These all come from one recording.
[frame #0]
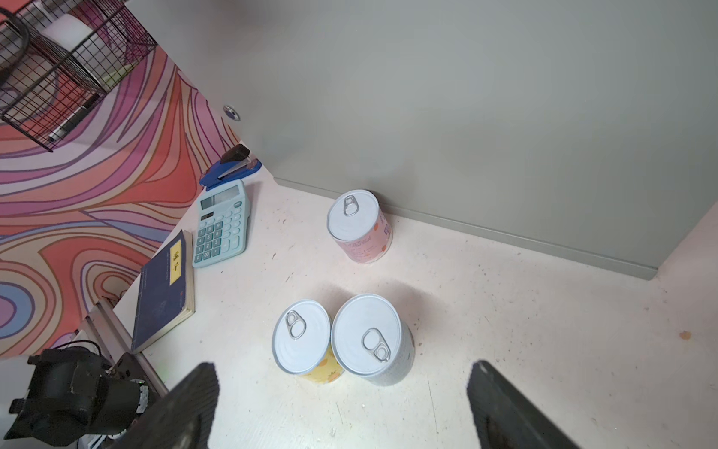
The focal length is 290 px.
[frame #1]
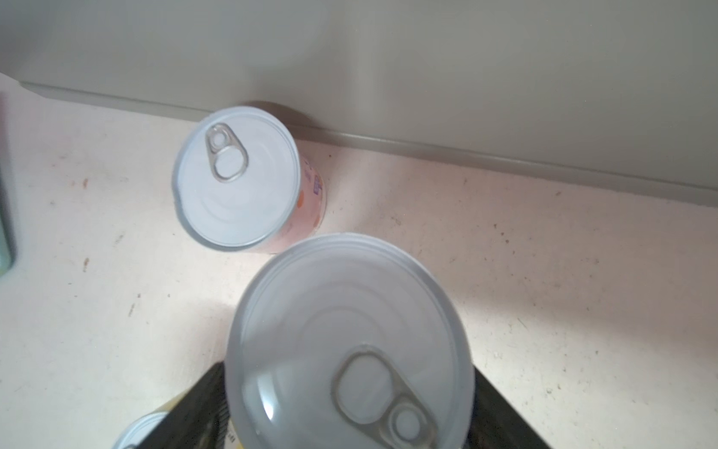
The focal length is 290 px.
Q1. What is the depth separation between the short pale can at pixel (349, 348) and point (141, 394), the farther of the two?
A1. Roughly 118 mm

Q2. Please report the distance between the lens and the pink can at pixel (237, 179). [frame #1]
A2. Roughly 152 mm

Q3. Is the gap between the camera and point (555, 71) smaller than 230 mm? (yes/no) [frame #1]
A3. Yes

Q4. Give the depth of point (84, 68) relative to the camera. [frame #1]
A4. Roughly 171 mm

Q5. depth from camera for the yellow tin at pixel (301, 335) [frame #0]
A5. Roughly 321 mm

